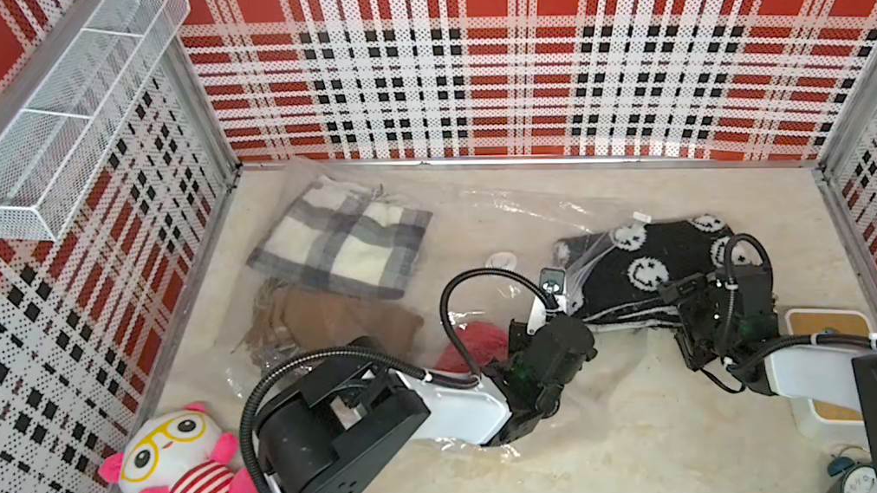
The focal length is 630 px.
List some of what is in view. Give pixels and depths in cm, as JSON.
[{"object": "pink striped plush toy", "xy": [178, 463], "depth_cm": 79.0}]
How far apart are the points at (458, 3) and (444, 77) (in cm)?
15.7
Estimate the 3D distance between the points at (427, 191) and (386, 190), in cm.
7.3
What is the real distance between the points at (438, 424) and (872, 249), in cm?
94.1
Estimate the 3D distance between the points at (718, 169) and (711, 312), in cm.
48.2
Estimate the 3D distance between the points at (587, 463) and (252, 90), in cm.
85.2
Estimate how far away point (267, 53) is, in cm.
108.4
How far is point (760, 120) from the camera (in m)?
1.21
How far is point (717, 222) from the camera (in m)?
1.05
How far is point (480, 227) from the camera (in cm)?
114.6
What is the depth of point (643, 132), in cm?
125.7
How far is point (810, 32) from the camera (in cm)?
106.1
